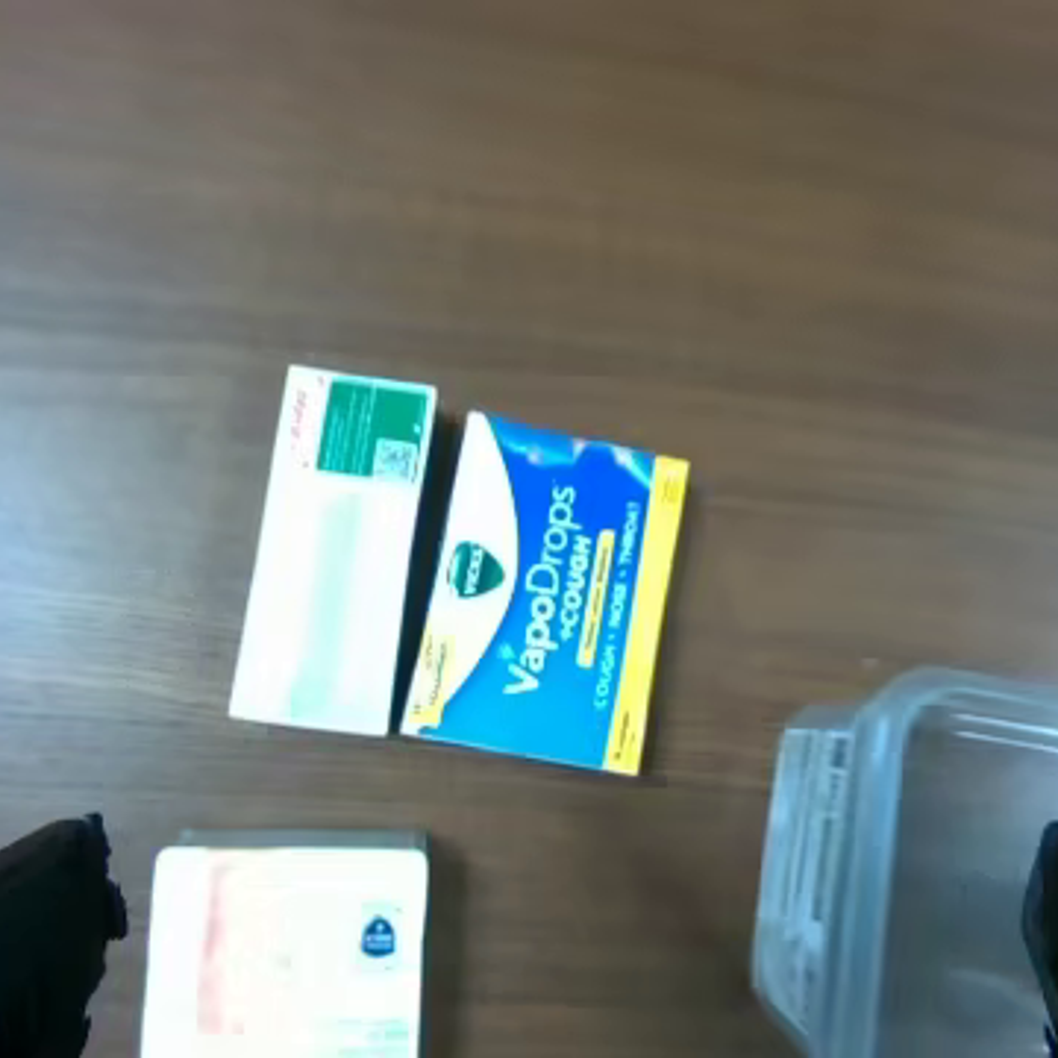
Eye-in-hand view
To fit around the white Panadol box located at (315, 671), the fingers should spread 1.9 inches.
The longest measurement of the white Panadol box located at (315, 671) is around 4.7 inches.
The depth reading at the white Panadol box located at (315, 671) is 12.2 inches.
